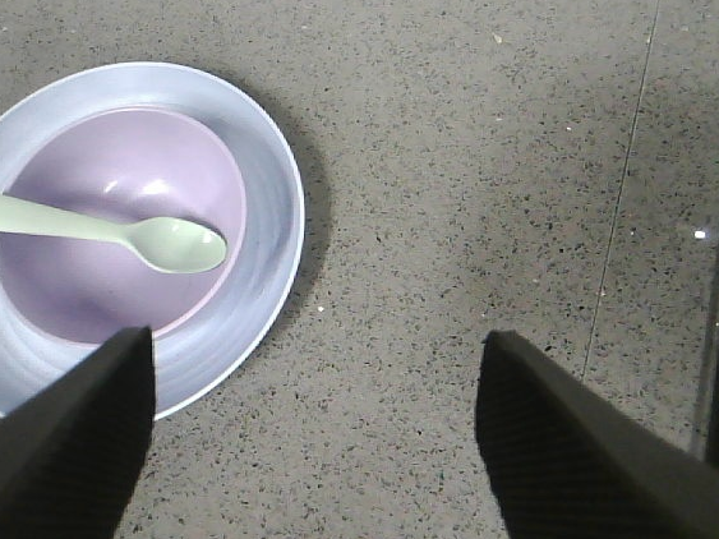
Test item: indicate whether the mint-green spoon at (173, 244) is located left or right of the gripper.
left
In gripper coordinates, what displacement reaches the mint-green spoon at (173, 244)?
left by 0.083 m; down by 0.073 m; forward by 0.230 m
